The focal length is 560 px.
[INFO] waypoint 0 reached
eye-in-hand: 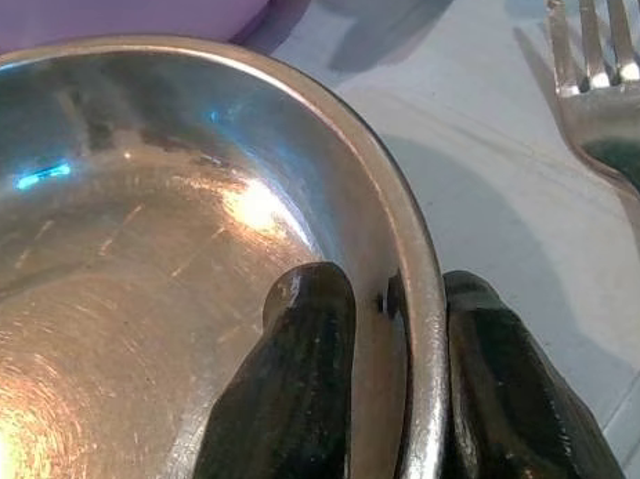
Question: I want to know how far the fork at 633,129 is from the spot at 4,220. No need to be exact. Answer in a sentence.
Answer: The spot at 4,220 lies at a distance from the fork at 633,129 of about 16 cm.

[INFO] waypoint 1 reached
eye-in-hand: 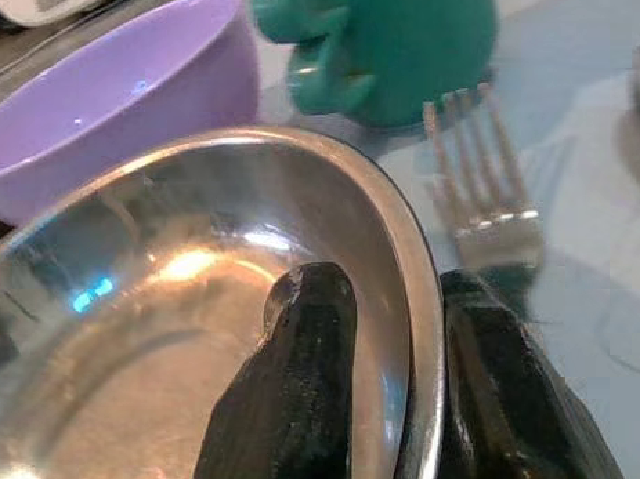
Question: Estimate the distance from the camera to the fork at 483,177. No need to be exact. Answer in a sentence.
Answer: The camera is separated from the fork at 483,177 by 17 cm.

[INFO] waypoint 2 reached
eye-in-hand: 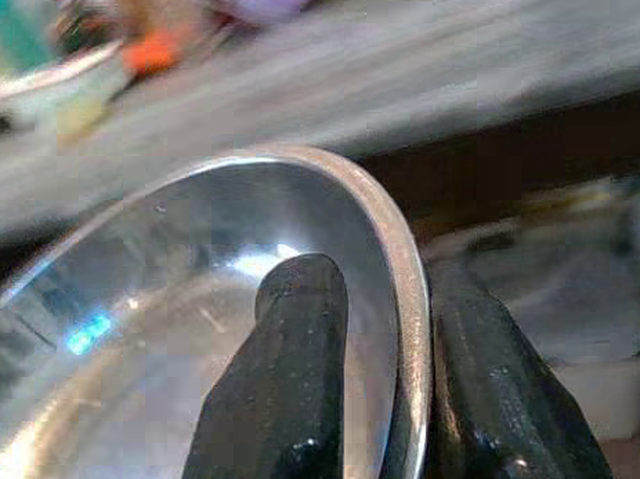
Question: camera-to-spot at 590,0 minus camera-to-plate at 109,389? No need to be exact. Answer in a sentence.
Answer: From the viewpoint, the spot at 590,0 is farther than the plate at 109,389 by approximately 26 cm.

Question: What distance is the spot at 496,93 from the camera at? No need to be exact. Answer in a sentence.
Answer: As far as I can tell, the spot at 496,93 is 36 cm from the camera.

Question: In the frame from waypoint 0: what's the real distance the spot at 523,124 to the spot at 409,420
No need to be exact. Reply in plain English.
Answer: Straight-line distance, the spot at 523,124 to the spot at 409,420: 9 cm.

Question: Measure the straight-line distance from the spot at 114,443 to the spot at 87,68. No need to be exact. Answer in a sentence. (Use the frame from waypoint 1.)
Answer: The distance from the spot at 114,443 to the spot at 87,68 is 21 cm.

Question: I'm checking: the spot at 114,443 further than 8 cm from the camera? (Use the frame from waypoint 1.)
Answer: Yes

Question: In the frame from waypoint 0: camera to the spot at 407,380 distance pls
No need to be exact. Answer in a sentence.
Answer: The distance from the camera to the spot at 407,380 comes out to 8 cm.

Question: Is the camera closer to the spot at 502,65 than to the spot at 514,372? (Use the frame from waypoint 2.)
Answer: No

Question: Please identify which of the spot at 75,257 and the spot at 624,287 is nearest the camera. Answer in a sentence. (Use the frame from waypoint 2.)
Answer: Weighing the spot at 75,257 against the spot at 624,287 for camera distance, the nearer is the spot at 75,257.

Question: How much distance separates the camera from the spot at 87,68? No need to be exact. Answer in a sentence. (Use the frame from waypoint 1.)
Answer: The range from the camera to the spot at 87,68 is 30 cm.

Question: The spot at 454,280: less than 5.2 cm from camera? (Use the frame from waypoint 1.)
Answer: No

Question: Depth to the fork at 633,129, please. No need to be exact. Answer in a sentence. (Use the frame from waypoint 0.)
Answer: The fork at 633,129 lies at roughly 12 cm from the camera.

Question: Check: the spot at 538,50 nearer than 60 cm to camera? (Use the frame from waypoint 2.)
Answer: Yes

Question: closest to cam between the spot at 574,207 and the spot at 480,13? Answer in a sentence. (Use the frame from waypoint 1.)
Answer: Of the spot at 574,207 and the spot at 480,13, the camera is closer to the spot at 574,207.

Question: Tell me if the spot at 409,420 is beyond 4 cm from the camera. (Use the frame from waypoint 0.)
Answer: Yes

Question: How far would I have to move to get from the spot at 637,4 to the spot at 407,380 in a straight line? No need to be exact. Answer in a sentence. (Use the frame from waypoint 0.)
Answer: A straight line from the spot at 637,4 to the spot at 407,380 would be 12 cm long.

